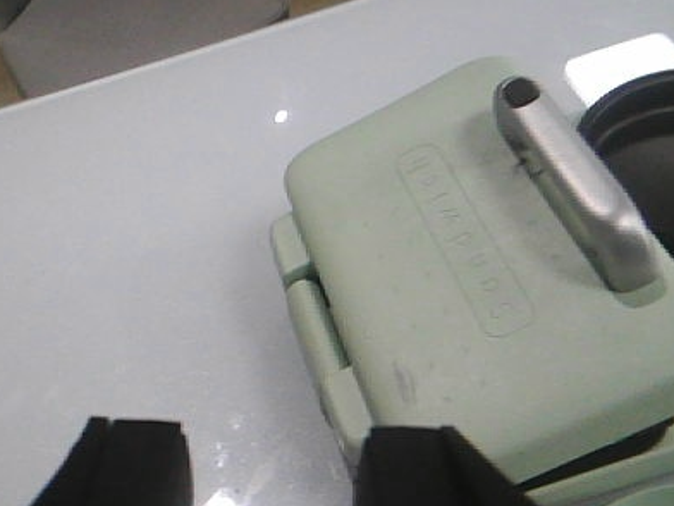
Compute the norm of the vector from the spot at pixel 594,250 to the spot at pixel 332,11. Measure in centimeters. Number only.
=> 49.5
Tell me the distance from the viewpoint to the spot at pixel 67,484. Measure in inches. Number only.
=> 3.6
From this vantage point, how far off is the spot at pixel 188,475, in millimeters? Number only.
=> 105
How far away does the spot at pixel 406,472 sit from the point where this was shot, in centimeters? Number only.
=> 10.1
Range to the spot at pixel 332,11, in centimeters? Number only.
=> 84.9
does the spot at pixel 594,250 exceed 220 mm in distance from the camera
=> yep
